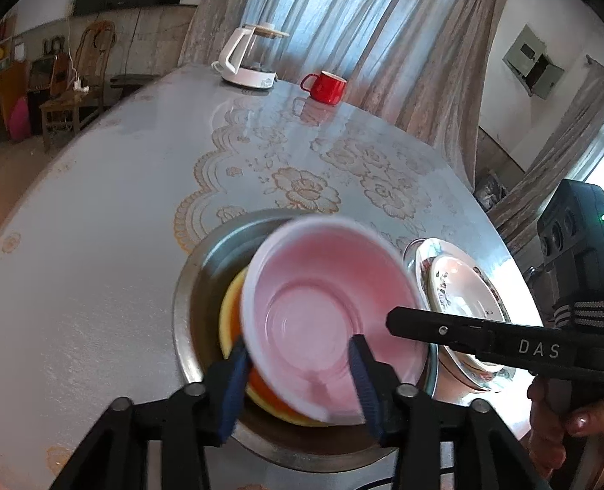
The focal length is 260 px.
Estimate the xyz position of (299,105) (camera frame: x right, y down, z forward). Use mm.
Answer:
(-4, -343, 570)

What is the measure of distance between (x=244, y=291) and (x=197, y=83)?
58.7 cm

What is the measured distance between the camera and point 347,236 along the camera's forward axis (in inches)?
6.25

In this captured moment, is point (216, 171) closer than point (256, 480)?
No

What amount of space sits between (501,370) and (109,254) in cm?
39.8

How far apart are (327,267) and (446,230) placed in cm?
36.5

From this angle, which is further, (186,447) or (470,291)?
(470,291)

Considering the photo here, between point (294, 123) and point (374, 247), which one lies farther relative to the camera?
point (294, 123)

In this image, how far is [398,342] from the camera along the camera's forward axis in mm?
150

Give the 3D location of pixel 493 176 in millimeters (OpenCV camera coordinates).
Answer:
(2033, -792, 2142)

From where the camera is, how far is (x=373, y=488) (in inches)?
4.73

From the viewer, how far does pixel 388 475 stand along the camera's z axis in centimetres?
13.1

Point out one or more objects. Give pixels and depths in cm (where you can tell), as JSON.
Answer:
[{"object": "white kettle", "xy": [247, 57]}, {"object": "pink bowl", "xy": [326, 306], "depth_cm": 16.9}, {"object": "round table", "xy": [90, 230], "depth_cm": 17.4}, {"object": "red mug", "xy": [326, 87], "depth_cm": 63.1}, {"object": "steel basin", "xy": [192, 272], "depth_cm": 13.1}, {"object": "yellow bowl", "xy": [229, 310], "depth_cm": 12.9}]

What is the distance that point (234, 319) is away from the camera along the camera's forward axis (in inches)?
4.99

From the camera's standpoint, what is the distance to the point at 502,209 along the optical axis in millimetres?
1982

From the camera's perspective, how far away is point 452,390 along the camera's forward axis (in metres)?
0.20

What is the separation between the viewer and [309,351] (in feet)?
0.49

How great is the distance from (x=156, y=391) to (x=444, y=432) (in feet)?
0.51
